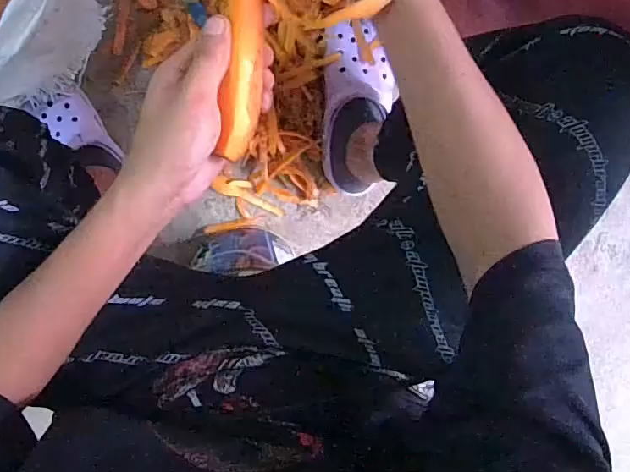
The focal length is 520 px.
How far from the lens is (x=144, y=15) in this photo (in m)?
0.627

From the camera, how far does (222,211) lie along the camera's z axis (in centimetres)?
73.2

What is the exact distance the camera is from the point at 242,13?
29.3 cm

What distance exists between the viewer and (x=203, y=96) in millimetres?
293

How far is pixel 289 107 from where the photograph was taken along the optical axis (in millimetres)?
676

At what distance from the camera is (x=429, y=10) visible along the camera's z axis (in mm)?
278

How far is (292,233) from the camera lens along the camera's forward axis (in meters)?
0.768

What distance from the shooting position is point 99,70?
0.640 metres
